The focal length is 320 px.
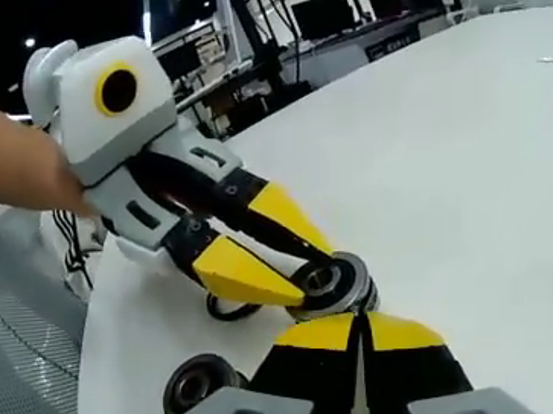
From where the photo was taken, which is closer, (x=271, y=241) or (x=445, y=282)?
(x=445, y=282)

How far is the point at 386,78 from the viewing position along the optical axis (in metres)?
0.49

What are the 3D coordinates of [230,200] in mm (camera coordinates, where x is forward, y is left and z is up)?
(167, 24, 3)

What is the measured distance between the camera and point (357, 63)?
1.92 meters

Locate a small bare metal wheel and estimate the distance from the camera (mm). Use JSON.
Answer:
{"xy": [331, 283], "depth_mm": 139}

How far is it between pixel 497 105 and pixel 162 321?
0.33 meters

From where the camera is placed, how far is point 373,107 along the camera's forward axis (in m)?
0.39

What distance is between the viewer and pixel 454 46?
51.4 centimetres

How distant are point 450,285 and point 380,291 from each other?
0.03 meters

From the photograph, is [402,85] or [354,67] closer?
[402,85]

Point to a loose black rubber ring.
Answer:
(229, 309)

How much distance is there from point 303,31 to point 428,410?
269.3 centimetres

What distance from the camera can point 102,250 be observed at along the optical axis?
0.43 m

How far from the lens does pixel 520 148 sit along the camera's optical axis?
0.557 ft

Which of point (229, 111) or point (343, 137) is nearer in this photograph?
point (343, 137)

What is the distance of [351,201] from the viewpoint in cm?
22.6

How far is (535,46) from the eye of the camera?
0.32 metres

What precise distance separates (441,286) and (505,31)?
643 mm

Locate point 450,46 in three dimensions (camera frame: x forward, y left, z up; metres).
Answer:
(0.518, -0.337, 0.320)
